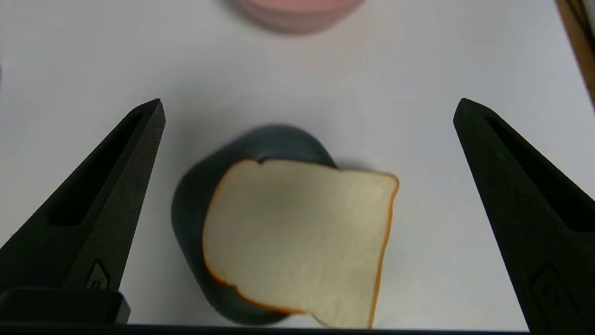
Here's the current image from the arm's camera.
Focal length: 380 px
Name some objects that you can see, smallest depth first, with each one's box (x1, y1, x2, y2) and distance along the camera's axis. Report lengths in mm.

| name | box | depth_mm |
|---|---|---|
| bread slice | [202, 160, 398, 328] | 265 |
| dark gray plate | [172, 125, 335, 325] | 297 |

